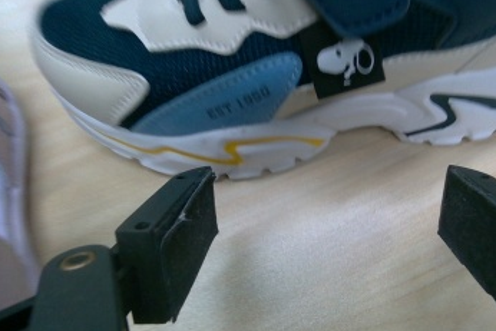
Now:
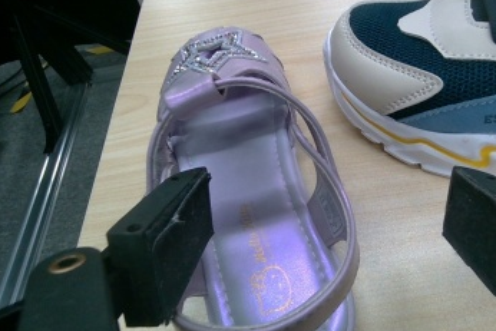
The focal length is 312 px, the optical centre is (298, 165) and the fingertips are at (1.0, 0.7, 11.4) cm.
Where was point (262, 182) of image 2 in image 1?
out of view
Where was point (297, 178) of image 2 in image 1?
[9, 228]
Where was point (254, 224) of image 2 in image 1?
out of view
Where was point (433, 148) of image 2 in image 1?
[180, 154]
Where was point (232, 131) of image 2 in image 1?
out of view
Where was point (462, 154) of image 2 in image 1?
[209, 155]
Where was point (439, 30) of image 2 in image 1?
[140, 17]
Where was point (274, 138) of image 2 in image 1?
out of view
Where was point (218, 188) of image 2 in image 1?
out of view
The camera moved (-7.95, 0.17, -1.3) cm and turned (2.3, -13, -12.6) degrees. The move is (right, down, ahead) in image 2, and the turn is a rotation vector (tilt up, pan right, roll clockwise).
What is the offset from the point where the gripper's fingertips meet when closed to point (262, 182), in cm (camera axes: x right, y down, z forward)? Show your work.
Same point in image 1: out of view, so can't triangulate
Depth ≈ 14.2 cm
Right of the camera = (x - centre x) * depth / focal length = (262 - 298) * 14.2 / 312 = -1.6 cm
Down from the camera = (y - centre y) * depth / focal length = (182 - 165) * 14.2 / 312 = 0.8 cm
From the fingertips = (right, down, depth) - fingertips = (-1.6, 0.8, 14.2) - (1.0, 0.7, 11.4) = (-2.6, 0.1, 2.8) cm
Between the fingers? no
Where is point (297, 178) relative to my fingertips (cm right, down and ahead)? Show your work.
Same point in image 1: (9, 228)
Lens distortion: small
With the camera's turn undone = (9, 228) rotated by (-2.3, 13, 12.6) degrees = (111, 182)
Shift in x = 111 - 297 = -186 px
Pixels from centre = 111 - 298 = -187 px
Depth = (focal length * move right - pixels from centre * move ahead) / shift = (312 * (-7.95) - (-187) * (-1.3)) / (-186) = (-2480.4 - 243.1) / (-186) = -2723.5 / (-186) = 14.6 cm
Right of the camera = (x - centre x) * depth / focal length = (297 - 298) * 14.6 / 312 = 0.0 cm
Down from the camera = (y - centre y) * depth / focal length = (178 - 165) * 14.6 / 312 = 0.6 cm
From the fingertips = (right, down, depth) - fingertips = (0.0, 0.6, 14.6) - (1.0, 0.7, 11.4) = (-1.0, -0.1, 3.2) cm
Between the fingers? no
